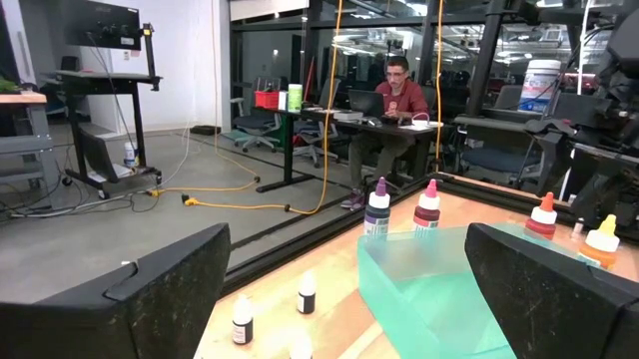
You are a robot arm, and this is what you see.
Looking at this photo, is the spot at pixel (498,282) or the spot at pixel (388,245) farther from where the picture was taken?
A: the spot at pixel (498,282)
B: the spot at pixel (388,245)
B

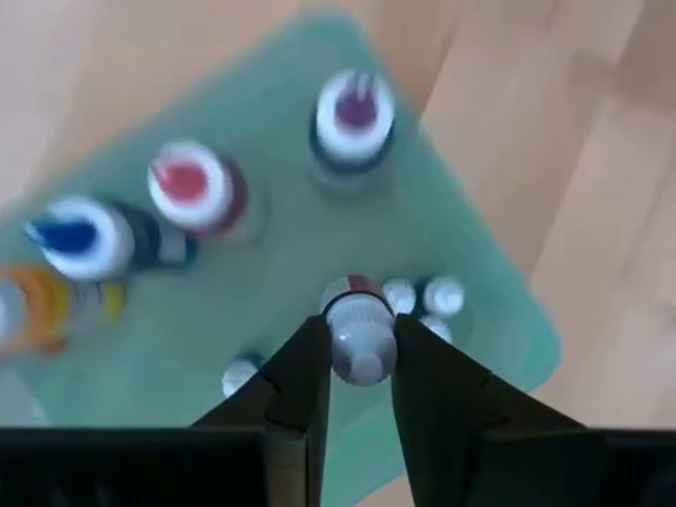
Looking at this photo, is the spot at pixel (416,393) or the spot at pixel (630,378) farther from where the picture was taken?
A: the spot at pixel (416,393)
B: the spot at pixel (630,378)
B

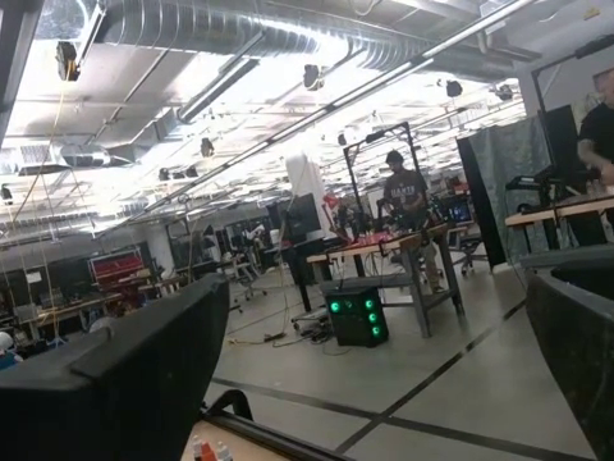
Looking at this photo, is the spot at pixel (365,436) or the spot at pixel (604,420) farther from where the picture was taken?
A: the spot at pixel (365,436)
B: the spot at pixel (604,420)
A

